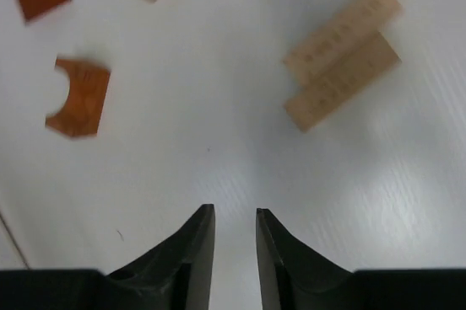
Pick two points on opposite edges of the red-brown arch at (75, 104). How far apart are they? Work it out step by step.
True size: about 6.4 cm
Edges: (70, 137), (84, 58)
Apparent size = sqrt((84 - 70)^2 + (137 - 58)^2) = 80 px
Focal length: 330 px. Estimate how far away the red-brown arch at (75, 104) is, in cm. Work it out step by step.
Depth = focal length * true size / apparent size = 330 * 6.4 / 80 = 26.4 cm
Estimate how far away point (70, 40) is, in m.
0.28
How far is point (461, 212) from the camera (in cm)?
22.1
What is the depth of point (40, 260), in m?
0.34
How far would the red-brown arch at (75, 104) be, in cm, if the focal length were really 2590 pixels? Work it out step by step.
Depth = focal length * true size / apparent size = 2590 * 6.4 / 80 = 207.2 cm
